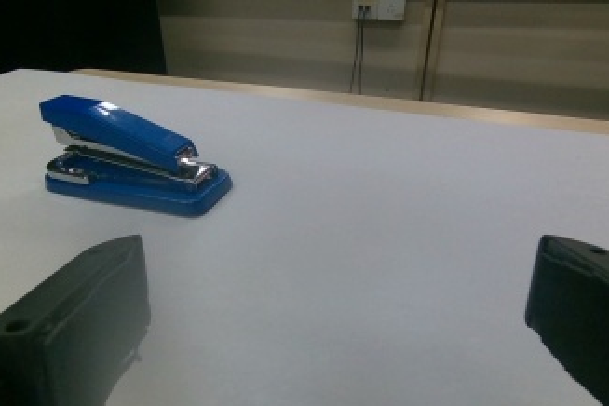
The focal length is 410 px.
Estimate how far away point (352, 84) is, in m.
1.471
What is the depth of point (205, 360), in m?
0.168
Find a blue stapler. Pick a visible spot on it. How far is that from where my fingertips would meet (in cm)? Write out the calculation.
Where the fingertips would meet: at (331, 254), depth ≈ 11.2 cm
Blue stapler: at (127, 164), depth ≈ 26.8 cm
Ahead = object depth - fingertip depth = 26.8 - 11.2 = 15.6 cm
Right of the fingertips ≈ -12.3 cm
Down from the fingertips ≈ -4.8 cm
Total distance = √(ahead² + right² + down²) = √(15.6² + (-12.3)² + (-4.8)²) = 20.4 cm
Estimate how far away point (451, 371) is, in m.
0.160
